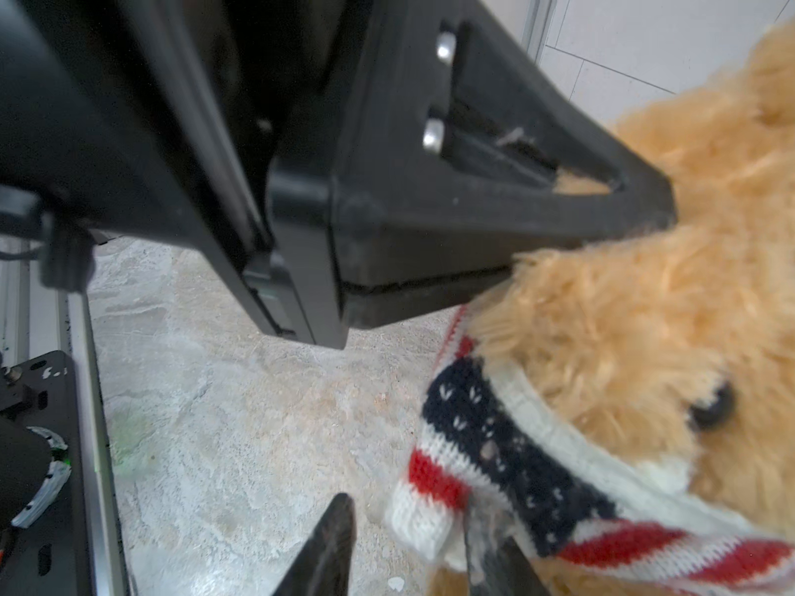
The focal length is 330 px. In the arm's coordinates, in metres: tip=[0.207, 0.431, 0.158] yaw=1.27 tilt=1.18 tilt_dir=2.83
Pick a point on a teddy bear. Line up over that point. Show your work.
Teddy bear: at (663, 400)
Where the gripper would land: (396, 576)
Gap right in the image ≈ 0.052 m
Gap up in the image ≈ 0.008 m
Image right, in the arm's axes = (cos(yaw), sin(yaw)) = (cos(1.27), sin(1.27)) = (0.296, 0.955)
Image up, in the arm's axes = (-sin(yaw), cos(yaw)) = (-0.955, 0.296)
Move = gap right × image right + gap up × image up = 0.052 × (0.296, 0.955) + 0.008 × (-0.955, 0.296) = (0.008, 0.052) m
Goal = tip + move = (0.207, 0.431) + (0.008, 0.052) = (0.215, 0.483) m
Length of the move = √(0.008² + 0.052²) = 0.053 m
Lined up already (within 0.02 m)? 0.053 ≥ 0.02, so no
